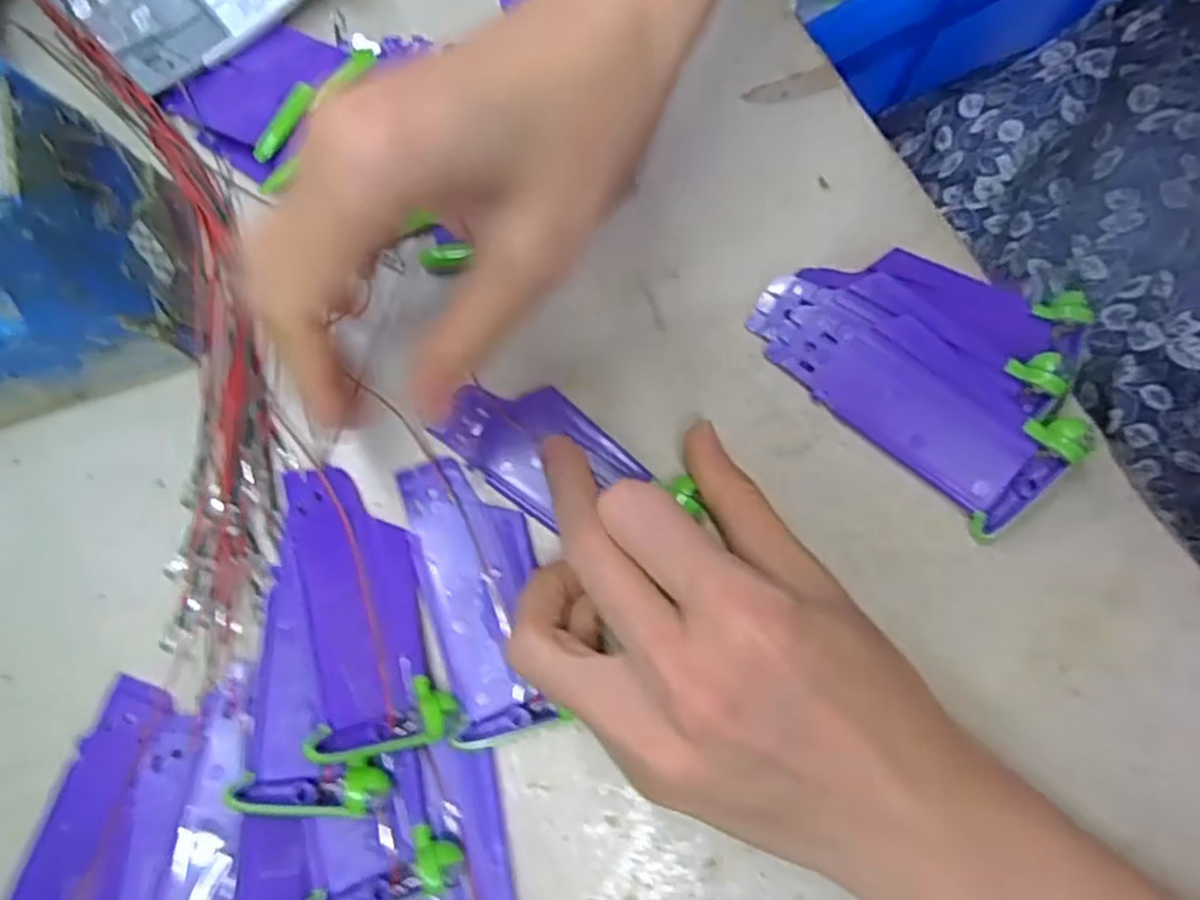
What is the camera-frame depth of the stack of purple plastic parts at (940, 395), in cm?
25.1
